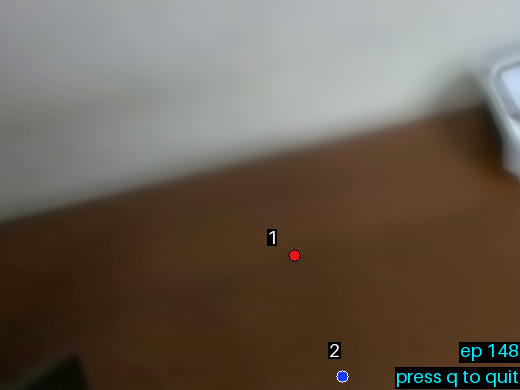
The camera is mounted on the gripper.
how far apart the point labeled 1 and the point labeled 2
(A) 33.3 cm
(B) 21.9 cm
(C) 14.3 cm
(C) 14.3 cm

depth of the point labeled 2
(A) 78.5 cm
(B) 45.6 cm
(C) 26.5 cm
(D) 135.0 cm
(B) 45.6 cm

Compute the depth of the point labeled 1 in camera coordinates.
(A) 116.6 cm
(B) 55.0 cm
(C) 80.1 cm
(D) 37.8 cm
(B) 55.0 cm

